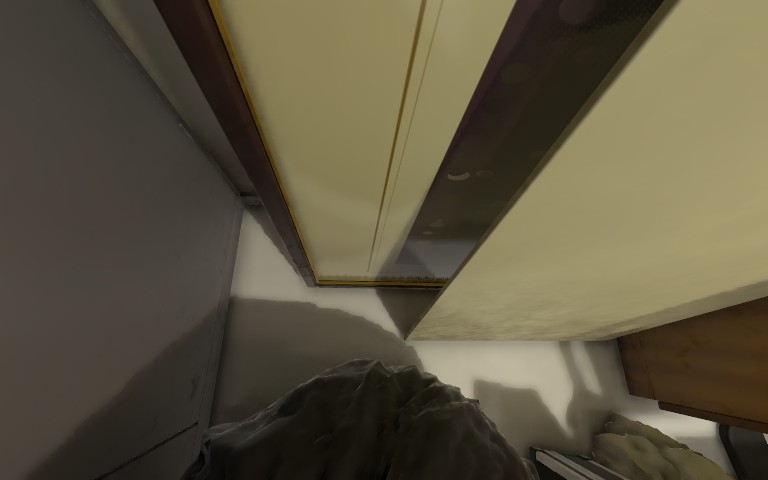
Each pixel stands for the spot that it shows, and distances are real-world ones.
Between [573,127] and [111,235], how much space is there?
1.403 feet

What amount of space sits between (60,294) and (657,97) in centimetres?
45.4

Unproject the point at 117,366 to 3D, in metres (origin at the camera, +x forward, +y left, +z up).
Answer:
(0.329, 0.298, -0.141)

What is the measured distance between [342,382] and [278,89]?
353mm

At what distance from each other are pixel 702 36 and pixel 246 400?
0.725m

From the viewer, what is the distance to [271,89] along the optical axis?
0.642 ft

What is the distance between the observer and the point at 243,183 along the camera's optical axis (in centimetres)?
62.9

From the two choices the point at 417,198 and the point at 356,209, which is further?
the point at 356,209

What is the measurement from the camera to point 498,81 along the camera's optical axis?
0.191 metres

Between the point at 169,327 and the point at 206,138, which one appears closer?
the point at 169,327

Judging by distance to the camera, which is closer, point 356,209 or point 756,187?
point 756,187

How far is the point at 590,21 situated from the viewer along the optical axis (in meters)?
0.158

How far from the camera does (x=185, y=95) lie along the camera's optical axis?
0.400 meters

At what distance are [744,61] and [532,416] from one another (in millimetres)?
689

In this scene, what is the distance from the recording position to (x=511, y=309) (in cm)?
45.3

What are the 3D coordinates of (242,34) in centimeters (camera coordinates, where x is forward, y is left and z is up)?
(16.3, 7.8, 11.4)

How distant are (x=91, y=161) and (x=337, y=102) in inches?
10.51

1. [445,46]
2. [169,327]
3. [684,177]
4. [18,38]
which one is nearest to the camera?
[445,46]

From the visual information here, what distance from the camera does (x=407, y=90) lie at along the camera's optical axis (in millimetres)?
197

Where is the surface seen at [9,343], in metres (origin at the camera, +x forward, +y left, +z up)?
(0.224, 0.285, -0.079)

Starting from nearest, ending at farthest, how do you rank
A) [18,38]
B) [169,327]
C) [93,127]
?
[18,38], [93,127], [169,327]

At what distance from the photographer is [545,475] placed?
54.7cm

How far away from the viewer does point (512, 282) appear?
1.166 feet
